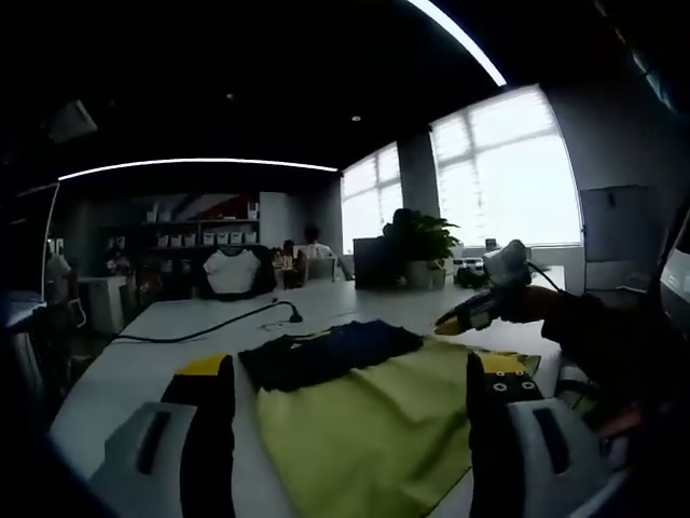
How far away does the garment seen at (323, 350) sit from the point where this was shot? Give it in m. Leave out the unit. Answer: 0.39
Which is farther from the spot the photo was taken from, the template seen at (377, 432) or the spot at (380, 397)? Answer: spot at (380, 397)
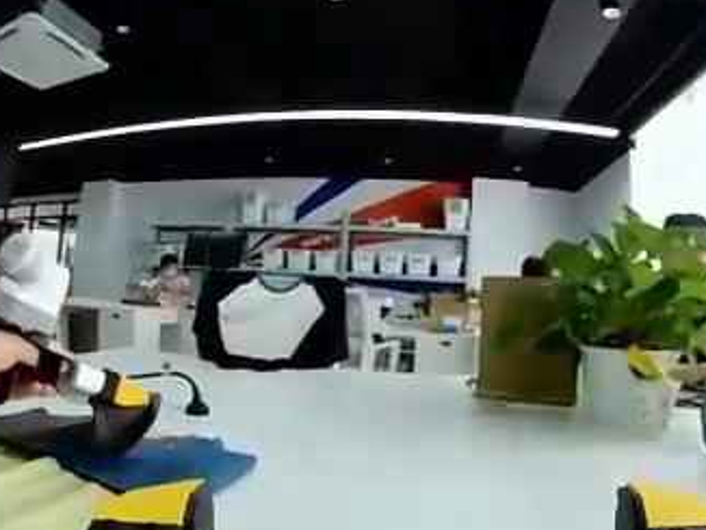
How far away does the spot at (412, 314) sit from the point where this was shot? Give it in m. Leave out the unit. Answer: 3.62
Which is farther from the spot the photo was taken from, the spot at (440, 310) or the spot at (514, 414)? Answer: spot at (440, 310)
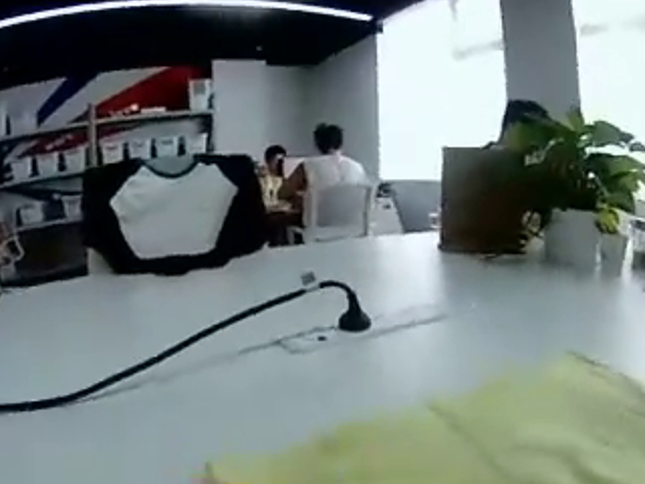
How far away does the spot at (59, 180) sit from the point where this was shot? Give it in m. Leave out the unit. Answer: 4.23
Which is farther from the spot the photo was taken from, the spot at (313, 434) or the yellow cloth seen at (500, 476)? Answer: spot at (313, 434)
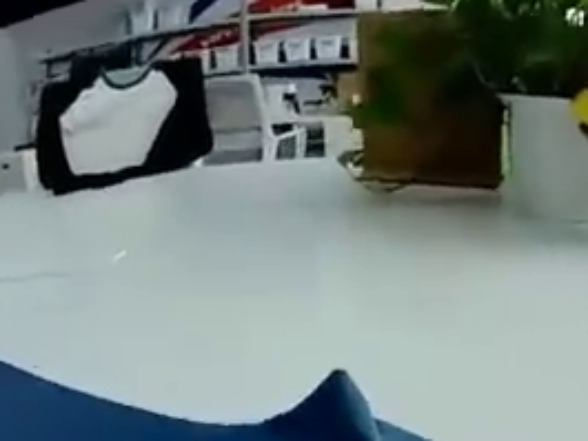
How far away does the spot at (362, 67) sit from the point where this was shot? Give it in m. Leave out the unit. Answer: 0.67
Which is farther from the spot the photo was taken from, the black-and-white shirt seen at (123, 118) or the spot at (522, 158)? Answer: black-and-white shirt seen at (123, 118)
